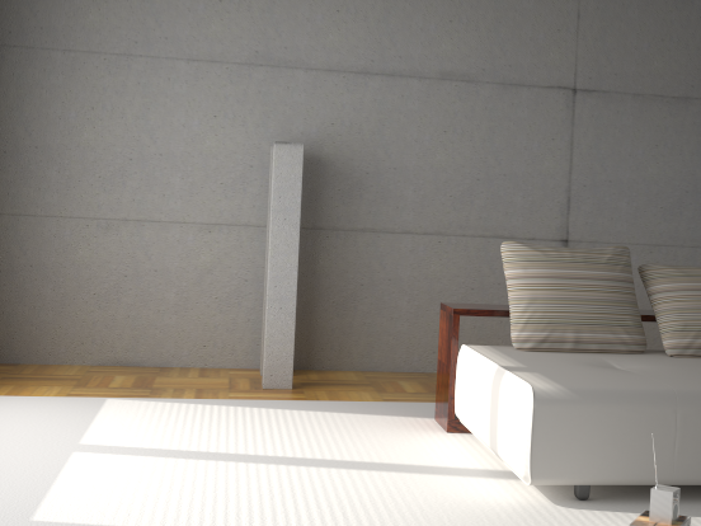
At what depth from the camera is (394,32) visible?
8694 mm

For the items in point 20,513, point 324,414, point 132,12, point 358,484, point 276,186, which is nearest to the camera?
point 20,513

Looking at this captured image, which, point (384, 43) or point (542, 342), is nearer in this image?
point (542, 342)

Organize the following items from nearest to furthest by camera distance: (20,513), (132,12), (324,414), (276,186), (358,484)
(20,513)
(358,484)
(324,414)
(276,186)
(132,12)

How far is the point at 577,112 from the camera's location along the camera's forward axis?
8.88 metres

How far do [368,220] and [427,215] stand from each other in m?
0.46

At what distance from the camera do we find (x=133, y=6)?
849 cm

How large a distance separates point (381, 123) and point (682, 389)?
4.28 metres

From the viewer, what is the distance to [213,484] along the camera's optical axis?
5102 millimetres

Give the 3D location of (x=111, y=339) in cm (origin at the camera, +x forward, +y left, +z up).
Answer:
(860, 177, -57)

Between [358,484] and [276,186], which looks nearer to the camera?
[358,484]

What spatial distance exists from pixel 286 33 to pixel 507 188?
6.86ft

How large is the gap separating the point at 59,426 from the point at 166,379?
5.88 ft

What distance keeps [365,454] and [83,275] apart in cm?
352

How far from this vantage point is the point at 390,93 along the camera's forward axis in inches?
343

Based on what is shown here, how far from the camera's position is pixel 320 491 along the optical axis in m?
5.04

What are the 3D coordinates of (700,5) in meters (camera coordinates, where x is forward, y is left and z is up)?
(8.94, -2.86, 2.11)

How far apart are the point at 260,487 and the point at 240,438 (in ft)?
3.43

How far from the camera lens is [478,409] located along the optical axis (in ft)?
19.0

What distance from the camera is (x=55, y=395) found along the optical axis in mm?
7244

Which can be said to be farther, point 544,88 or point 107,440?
point 544,88

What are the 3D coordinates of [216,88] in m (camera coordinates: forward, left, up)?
(8.58, 1.00, 1.32)

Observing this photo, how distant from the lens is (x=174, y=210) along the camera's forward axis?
338 inches
